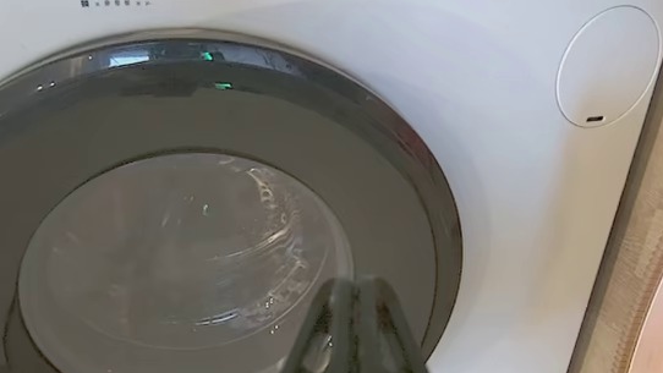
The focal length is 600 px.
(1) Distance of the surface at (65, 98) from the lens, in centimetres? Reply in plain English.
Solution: The depth of the surface at (65, 98) is 41.3 cm.
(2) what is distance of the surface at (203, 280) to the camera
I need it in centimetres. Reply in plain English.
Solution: The depth of the surface at (203, 280) is 58.3 cm.
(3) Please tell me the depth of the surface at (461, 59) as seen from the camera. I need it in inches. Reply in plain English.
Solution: The estimated depth of the surface at (461, 59) from the camera is 19.9 in.
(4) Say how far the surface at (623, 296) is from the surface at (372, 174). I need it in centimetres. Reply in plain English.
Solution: The vector from the surface at (623, 296) to the surface at (372, 174) has a length of 38.1 cm.
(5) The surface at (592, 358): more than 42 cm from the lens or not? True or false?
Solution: true
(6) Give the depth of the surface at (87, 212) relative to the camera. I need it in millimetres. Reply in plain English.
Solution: The surface at (87, 212) lies at roughly 506 mm from the camera.
